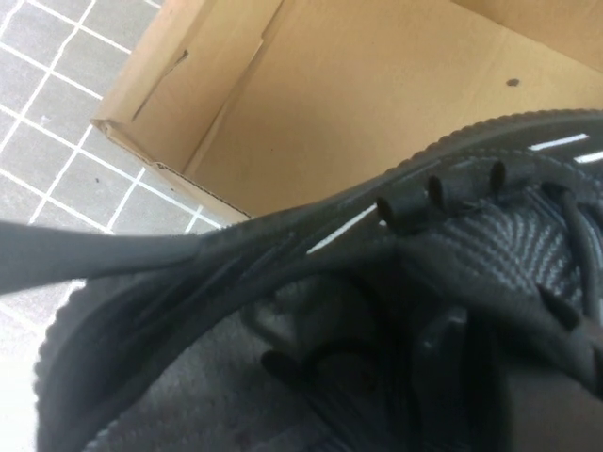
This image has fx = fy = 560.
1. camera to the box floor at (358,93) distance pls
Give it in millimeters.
373 mm
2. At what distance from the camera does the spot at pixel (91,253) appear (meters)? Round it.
0.12 m
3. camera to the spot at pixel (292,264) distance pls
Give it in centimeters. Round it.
13 cm
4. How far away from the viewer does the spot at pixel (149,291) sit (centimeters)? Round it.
13 cm
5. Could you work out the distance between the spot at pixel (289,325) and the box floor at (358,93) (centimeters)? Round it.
27 cm
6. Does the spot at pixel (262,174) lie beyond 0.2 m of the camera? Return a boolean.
true
